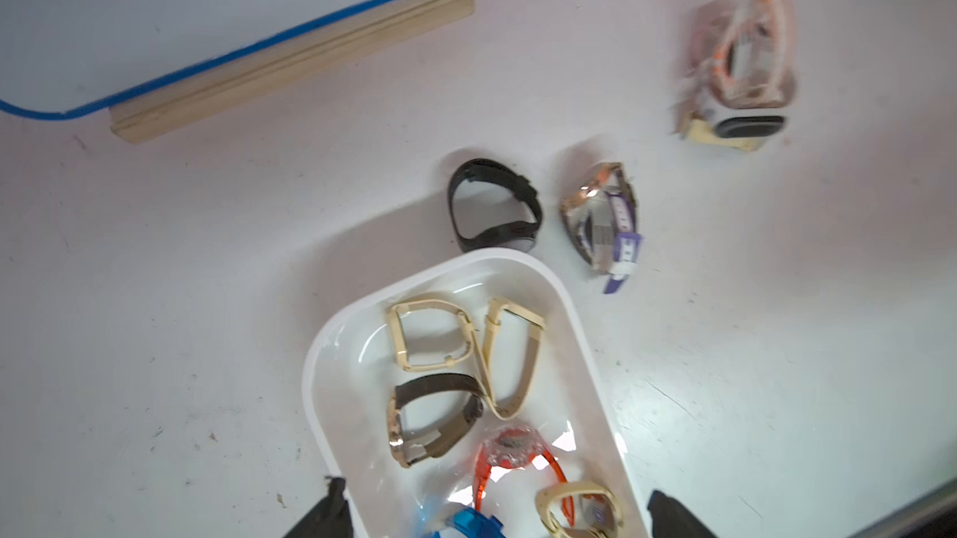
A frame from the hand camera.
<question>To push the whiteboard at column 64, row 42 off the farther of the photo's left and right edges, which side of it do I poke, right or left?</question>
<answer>Left</answer>
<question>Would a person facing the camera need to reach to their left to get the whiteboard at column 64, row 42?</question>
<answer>No</answer>
